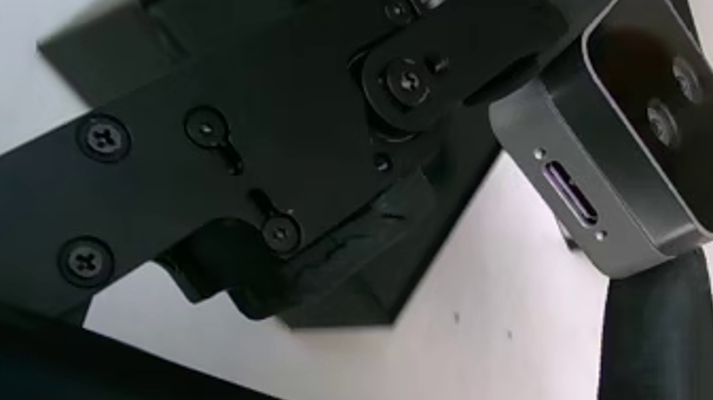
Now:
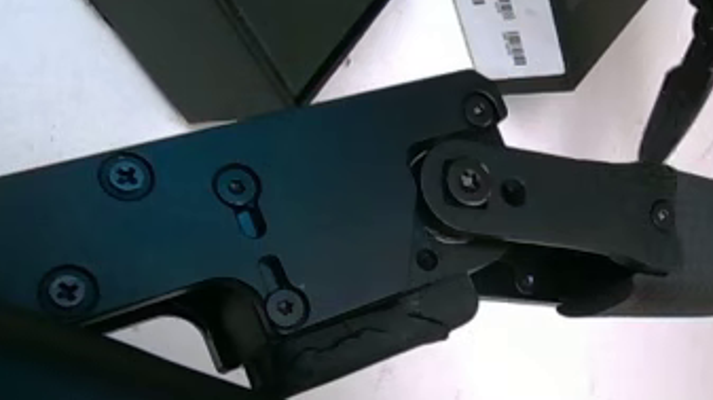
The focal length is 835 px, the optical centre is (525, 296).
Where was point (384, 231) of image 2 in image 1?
moved
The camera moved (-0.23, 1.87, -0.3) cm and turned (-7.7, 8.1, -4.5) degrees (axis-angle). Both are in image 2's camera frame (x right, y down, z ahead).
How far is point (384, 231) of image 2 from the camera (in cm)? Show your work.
Match in image 1: it moved, so can't triangulate
Estimated depth ≈ 8.4 cm
